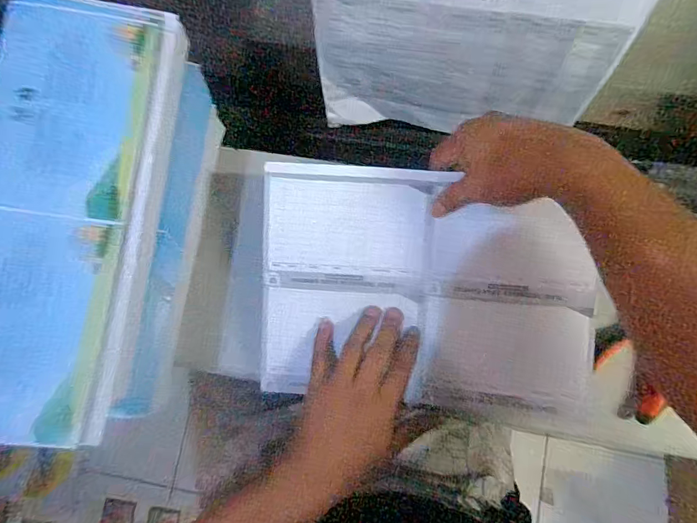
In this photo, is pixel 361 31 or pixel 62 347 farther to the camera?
pixel 361 31

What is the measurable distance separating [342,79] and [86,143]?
277 millimetres

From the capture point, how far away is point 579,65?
0.399 meters

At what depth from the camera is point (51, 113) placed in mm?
307

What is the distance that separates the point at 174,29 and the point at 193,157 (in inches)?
4.28

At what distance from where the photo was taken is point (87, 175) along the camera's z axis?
30.4cm

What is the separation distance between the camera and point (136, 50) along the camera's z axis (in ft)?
1.021

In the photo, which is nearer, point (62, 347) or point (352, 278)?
point (62, 347)

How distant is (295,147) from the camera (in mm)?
565

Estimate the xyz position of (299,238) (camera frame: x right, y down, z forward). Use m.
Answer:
(-0.046, -0.022, 0.387)

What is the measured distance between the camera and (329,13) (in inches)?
15.64

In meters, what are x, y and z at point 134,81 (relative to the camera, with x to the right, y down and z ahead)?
(-0.159, -0.134, 0.312)

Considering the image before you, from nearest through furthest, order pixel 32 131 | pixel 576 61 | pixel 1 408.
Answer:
pixel 1 408 < pixel 32 131 < pixel 576 61

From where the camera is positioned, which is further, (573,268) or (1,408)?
(573,268)

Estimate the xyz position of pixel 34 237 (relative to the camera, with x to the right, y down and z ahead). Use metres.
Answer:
(-0.216, -0.016, 0.287)

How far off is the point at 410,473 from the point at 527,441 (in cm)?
69.8

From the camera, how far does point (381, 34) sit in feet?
1.359

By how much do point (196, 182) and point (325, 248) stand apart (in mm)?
154

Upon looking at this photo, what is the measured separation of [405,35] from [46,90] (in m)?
0.314

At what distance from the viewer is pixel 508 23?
1.240ft

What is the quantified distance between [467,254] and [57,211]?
32.7 centimetres

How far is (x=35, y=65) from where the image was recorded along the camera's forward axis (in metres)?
0.308

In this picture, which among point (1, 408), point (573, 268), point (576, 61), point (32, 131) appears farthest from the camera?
point (576, 61)
